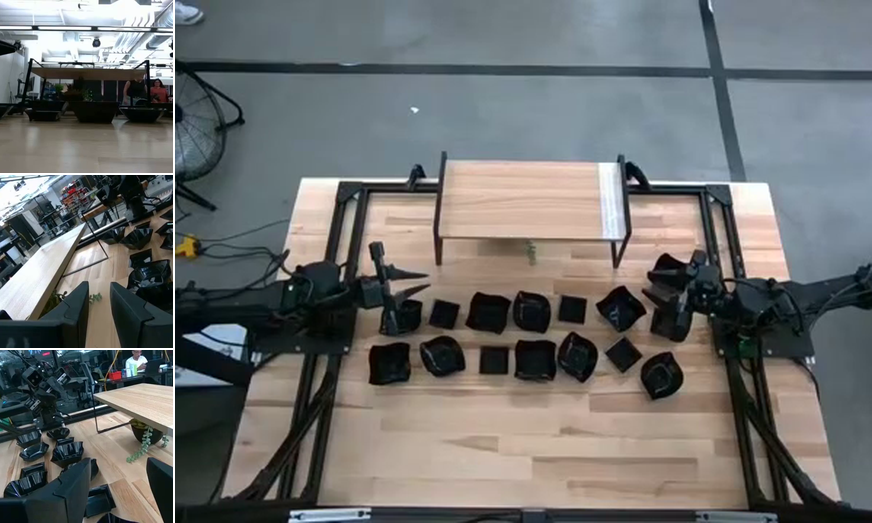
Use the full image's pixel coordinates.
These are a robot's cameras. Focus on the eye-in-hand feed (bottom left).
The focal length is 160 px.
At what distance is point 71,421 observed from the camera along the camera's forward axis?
762 millimetres

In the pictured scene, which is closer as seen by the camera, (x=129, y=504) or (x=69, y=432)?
(x=129, y=504)

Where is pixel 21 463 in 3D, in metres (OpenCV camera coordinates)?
(-0.195, 0.082, 0.498)

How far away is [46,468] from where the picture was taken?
440 millimetres

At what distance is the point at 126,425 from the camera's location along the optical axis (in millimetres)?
602

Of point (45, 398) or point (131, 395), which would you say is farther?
point (45, 398)

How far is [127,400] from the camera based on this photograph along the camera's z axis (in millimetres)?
372

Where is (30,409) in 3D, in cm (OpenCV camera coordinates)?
(-18.9, -9.1, 55.3)

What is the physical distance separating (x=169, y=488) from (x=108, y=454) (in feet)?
1.210

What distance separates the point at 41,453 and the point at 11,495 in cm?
17.3

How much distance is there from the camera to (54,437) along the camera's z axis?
59.5cm

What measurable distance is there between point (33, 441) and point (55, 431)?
0.289ft

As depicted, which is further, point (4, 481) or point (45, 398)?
point (45, 398)

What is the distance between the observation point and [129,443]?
0.468 meters

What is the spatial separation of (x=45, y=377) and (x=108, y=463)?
366 mm

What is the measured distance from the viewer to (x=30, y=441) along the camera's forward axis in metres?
0.580

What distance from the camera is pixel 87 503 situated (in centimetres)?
29.3
